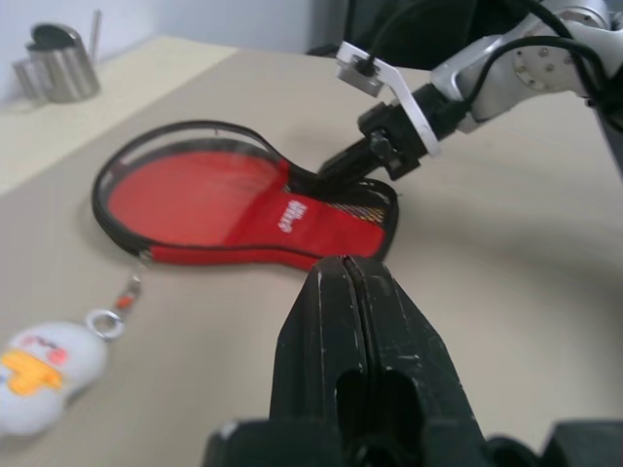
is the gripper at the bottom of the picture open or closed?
it looks closed
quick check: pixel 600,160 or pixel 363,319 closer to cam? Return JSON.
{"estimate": "pixel 363,319"}
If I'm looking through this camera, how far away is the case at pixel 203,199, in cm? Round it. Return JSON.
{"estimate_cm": 36}
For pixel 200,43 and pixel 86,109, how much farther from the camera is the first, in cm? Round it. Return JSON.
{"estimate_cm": 25}
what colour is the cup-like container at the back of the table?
it's a silvery metallic colour.
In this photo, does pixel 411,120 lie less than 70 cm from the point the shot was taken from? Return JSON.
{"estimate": true}
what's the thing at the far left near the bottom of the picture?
a white plush keychain
